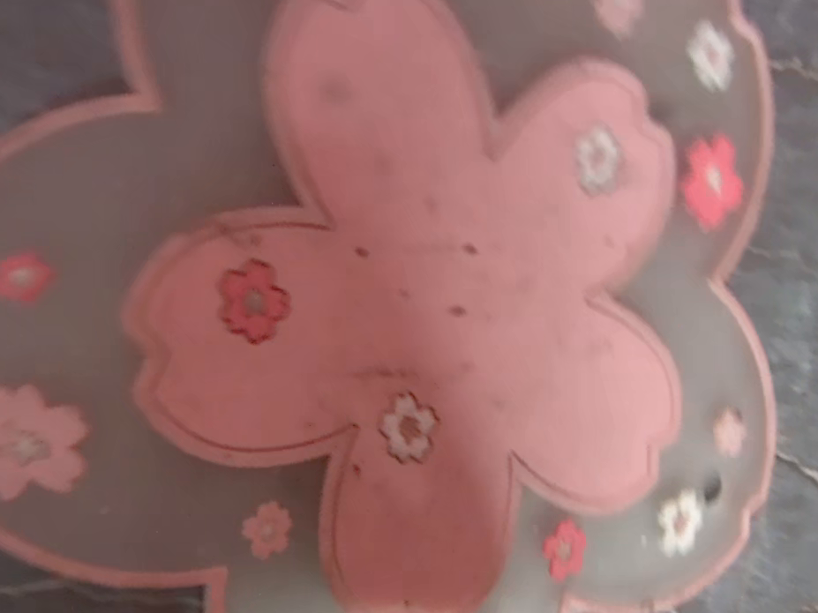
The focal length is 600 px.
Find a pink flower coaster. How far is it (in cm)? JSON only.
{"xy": [397, 303], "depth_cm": 10.0}
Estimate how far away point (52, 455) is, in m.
0.09
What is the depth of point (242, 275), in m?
0.09
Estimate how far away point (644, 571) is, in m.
0.12
